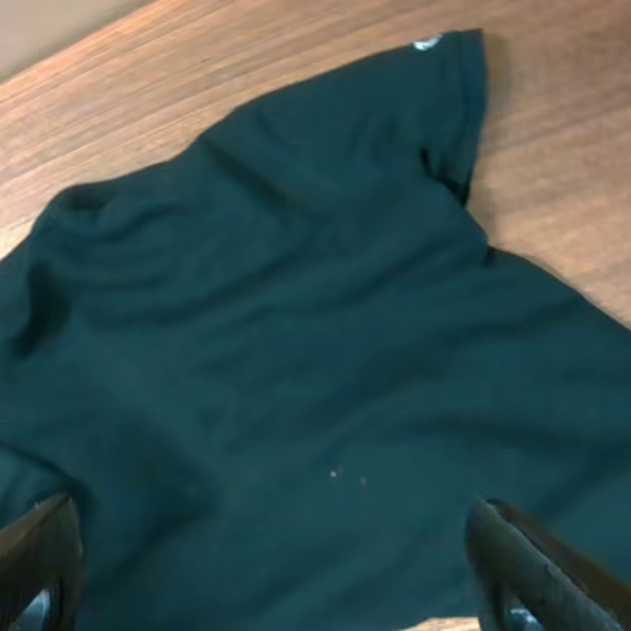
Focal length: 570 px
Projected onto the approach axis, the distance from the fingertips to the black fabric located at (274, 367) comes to 26 centimetres.
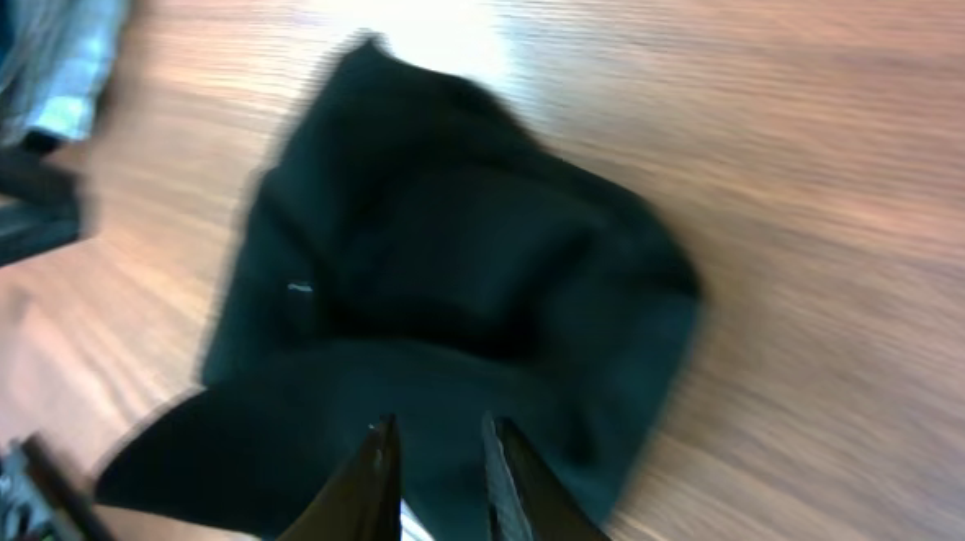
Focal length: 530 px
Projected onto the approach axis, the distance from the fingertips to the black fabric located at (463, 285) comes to 10 centimetres.
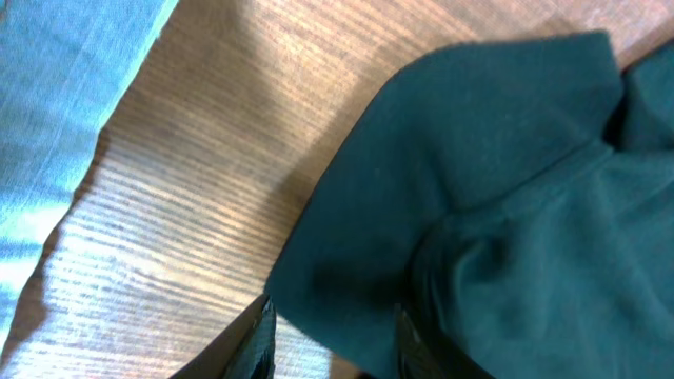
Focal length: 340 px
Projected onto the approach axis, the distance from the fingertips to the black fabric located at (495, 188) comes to 7 centimetres.
